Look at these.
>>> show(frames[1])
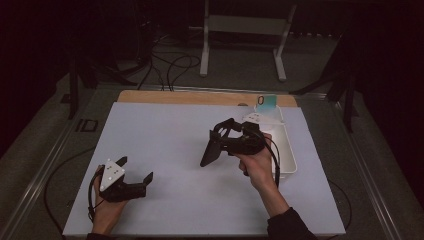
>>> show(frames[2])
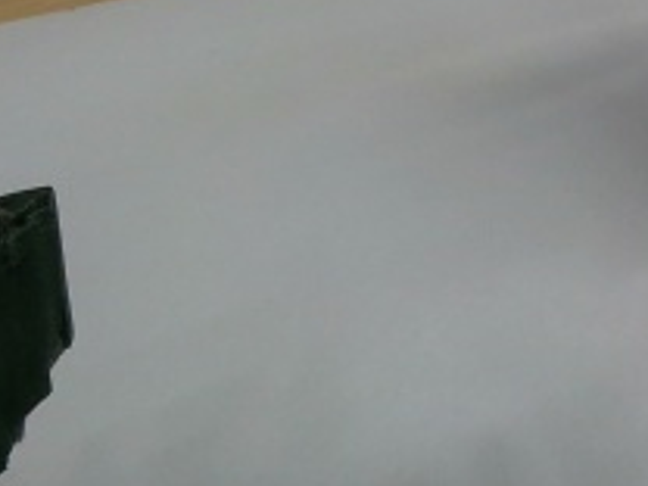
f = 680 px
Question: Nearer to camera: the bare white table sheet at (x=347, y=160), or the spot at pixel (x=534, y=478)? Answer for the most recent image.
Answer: the spot at pixel (x=534, y=478)

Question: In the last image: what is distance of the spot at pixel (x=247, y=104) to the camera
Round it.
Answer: about 30cm

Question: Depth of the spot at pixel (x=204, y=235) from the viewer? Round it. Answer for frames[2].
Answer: about 24cm

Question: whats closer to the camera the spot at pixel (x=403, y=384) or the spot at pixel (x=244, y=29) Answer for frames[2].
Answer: the spot at pixel (x=403, y=384)

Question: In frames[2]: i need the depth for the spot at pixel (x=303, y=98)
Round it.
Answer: about 30cm

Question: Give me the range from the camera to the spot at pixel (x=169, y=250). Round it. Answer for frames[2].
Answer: about 24cm

